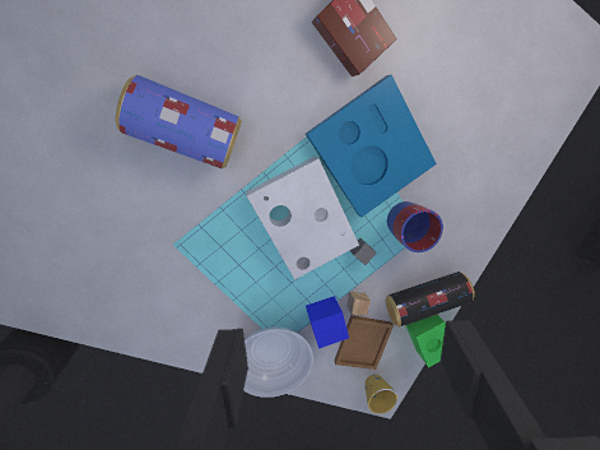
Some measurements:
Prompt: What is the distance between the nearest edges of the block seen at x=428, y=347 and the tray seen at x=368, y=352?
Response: ~0.9 inches

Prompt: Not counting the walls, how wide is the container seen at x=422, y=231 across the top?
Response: ~2.2 inches

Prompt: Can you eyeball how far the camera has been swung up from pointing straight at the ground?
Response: ~20 degrees

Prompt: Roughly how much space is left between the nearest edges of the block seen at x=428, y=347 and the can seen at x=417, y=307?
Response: ~0.5 inches

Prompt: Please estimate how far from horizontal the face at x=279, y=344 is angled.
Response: ~0 degrees

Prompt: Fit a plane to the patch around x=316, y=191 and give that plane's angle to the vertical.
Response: ~90 degrees

